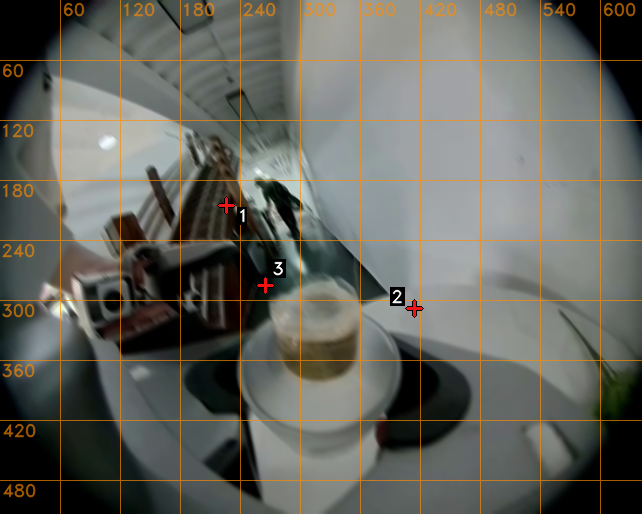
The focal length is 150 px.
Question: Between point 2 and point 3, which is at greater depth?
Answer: point 3

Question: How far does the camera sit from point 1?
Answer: 1.87m

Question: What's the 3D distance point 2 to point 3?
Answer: 2.09m

